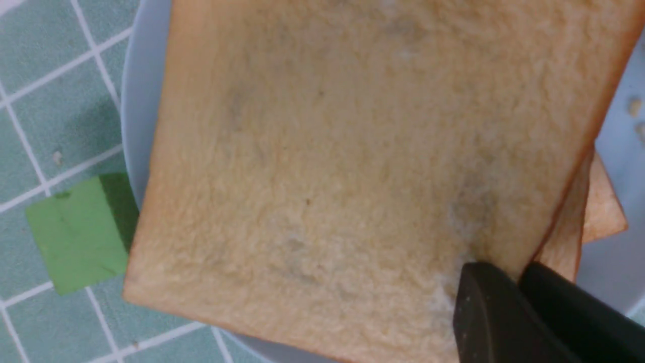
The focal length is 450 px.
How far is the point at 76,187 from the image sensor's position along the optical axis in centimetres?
14.9

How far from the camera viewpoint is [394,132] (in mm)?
107

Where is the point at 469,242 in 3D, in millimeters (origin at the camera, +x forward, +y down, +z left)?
(108, 13, -34)

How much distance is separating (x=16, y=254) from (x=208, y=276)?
0.142 meters

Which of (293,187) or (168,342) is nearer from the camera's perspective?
(293,187)

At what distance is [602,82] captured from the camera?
0.098 metres

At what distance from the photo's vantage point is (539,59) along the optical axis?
0.100m

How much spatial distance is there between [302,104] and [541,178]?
57 millimetres

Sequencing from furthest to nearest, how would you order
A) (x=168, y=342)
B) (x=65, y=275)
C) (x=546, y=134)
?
(x=168, y=342)
(x=65, y=275)
(x=546, y=134)

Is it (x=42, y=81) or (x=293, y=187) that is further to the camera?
(x=42, y=81)

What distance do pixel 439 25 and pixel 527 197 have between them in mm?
44

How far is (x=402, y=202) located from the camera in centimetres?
11.0

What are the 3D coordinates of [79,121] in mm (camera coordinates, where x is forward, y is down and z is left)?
(197, -28, 106)

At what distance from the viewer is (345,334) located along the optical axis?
11.6 centimetres

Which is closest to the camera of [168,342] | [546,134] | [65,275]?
[546,134]

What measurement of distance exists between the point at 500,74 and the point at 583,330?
0.182ft

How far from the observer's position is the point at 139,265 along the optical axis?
11.7 centimetres

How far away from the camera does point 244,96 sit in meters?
0.109

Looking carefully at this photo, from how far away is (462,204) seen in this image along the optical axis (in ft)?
0.352

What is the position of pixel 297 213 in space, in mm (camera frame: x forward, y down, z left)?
(113, 6, 7)

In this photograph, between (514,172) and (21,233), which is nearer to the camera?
(514,172)

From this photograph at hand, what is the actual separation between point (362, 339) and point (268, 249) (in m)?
0.033
